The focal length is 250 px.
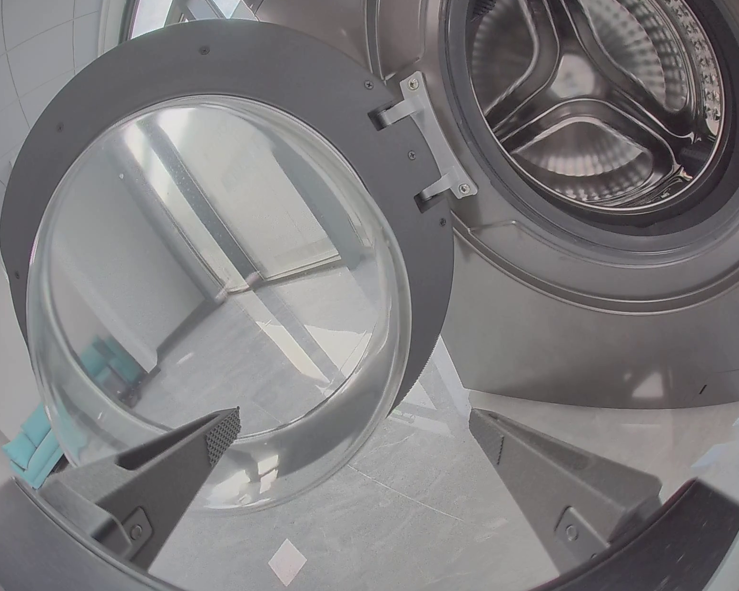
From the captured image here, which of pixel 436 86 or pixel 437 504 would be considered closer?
pixel 436 86

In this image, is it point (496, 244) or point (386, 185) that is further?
point (496, 244)

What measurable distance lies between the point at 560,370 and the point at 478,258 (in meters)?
0.227

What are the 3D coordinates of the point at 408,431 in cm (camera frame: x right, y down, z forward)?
(8.7, 29.2, 49.4)

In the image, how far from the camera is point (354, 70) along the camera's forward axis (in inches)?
6.16

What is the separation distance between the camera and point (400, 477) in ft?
1.358

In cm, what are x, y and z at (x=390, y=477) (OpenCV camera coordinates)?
(4.8, 35.6, 42.4)

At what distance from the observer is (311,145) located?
16.4 centimetres

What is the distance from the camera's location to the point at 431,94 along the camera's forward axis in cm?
18.2

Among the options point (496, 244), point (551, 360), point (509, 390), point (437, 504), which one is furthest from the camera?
point (509, 390)

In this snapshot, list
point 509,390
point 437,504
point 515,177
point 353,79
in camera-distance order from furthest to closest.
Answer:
1. point 509,390
2. point 437,504
3. point 515,177
4. point 353,79

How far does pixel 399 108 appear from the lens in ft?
0.591

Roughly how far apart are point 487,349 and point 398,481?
0.300 metres

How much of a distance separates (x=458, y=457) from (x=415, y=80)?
0.550 metres

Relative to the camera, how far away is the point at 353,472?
46.5 cm

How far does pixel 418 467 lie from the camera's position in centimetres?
41.7

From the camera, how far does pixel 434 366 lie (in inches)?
23.76

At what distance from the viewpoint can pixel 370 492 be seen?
41.2 centimetres

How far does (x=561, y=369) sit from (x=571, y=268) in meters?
0.179

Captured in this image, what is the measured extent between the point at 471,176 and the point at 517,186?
4.5 cm

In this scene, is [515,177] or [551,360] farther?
[551,360]

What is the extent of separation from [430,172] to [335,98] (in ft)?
0.332

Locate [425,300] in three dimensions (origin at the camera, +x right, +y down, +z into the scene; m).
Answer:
(0.053, 0.005, 0.234)
